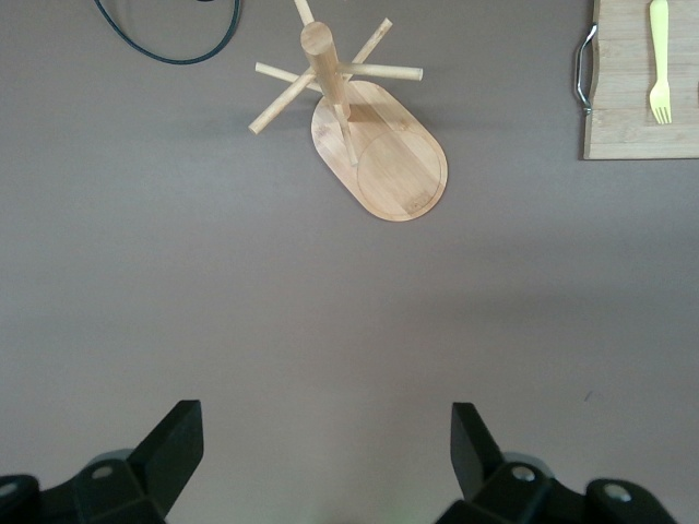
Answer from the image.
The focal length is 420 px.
Not the pixel distance, the real one: how far is the point at [54, 481] from the point at [98, 421]?
(a) 140 millimeters
(b) 94 millimeters
(c) 63 millimeters
Answer: a
Depth to the point at [31, 124], please.
(a) 621 millimeters
(b) 1135 millimeters
Answer: a
Tell me the distance from the camera to the point at [54, 481].
(a) 373 millimeters
(b) 1352 millimeters
(c) 710 millimeters
(d) 2573 millimeters
Answer: c
how far the point at [526, 455] from the point at [22, 122]
(a) 234 millimeters
(b) 926 millimeters
(c) 466 millimeters
Answer: b
Would you say the point at [531, 144] or the point at [98, 421] is farther from the camera?
(a) the point at [98, 421]
(b) the point at [531, 144]
Answer: a
Camera-to-point at [526, 455] range?
(a) 434 millimeters
(b) 673 millimeters
Answer: b
